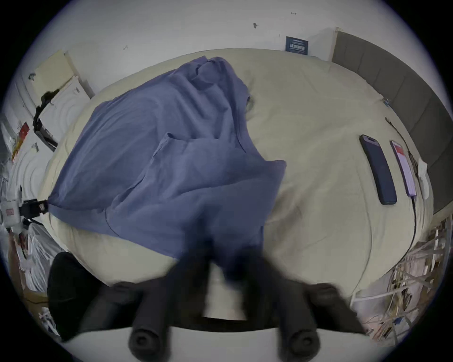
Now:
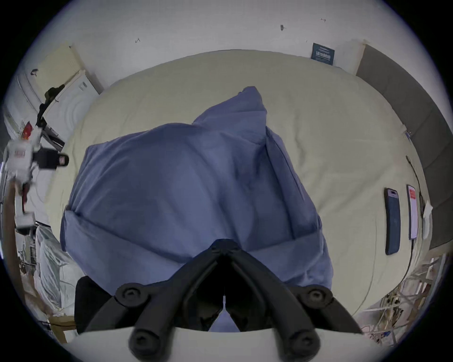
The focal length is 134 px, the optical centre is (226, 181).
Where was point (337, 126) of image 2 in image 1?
[294, 86]
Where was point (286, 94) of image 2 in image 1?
[246, 71]
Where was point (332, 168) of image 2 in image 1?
[285, 111]
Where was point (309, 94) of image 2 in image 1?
[269, 69]
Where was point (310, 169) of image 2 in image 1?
[260, 112]
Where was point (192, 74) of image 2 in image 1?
[171, 69]
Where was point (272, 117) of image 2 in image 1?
hidden
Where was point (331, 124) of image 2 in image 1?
[288, 85]
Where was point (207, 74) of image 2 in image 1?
hidden
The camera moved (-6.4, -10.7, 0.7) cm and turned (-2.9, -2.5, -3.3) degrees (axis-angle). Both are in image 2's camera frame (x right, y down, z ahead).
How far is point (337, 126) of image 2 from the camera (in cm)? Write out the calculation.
In image 1: (294, 86)
Lens distortion: too large to triangulate
Depth by eye ≈ 22.2 cm
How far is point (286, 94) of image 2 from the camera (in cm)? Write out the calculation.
In image 1: (246, 71)
Lens distortion: too large to triangulate
Depth by eye ≈ 27.5 cm
